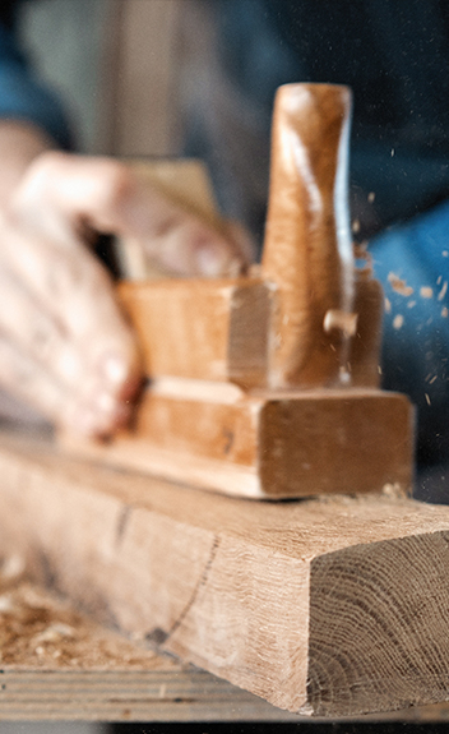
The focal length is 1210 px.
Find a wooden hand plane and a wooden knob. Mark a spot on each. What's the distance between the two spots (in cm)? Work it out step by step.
Wooden hand plane: pixel (272, 345), depth ≈ 49.7 cm
Wooden knob: pixel (309, 235), depth ≈ 48.7 cm
Offset in the image plane ≈ 4.6 cm
Depth offset = 49.7 - 48.7 = 1.0 cm
Straight-line distance = sqrt(offset in the image plane^2 + depth offset^2) = sqrt(4.6^2 + 1.0^2) = 4.7 cm
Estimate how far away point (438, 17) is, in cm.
44.8
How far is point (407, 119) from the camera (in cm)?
45.5
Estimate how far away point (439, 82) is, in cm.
44.7
